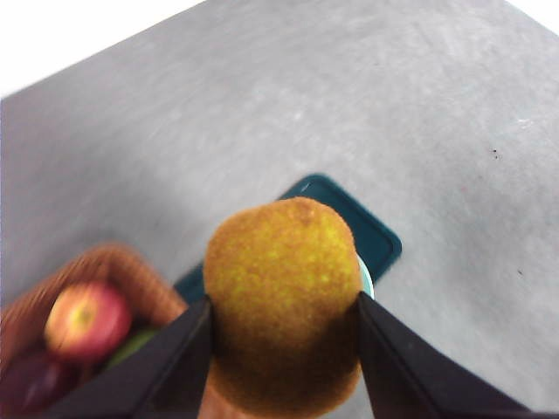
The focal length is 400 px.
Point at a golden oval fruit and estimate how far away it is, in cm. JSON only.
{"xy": [285, 301], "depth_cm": 10.9}
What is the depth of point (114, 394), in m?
0.073
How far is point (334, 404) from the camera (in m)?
0.117
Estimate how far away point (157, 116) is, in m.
0.564
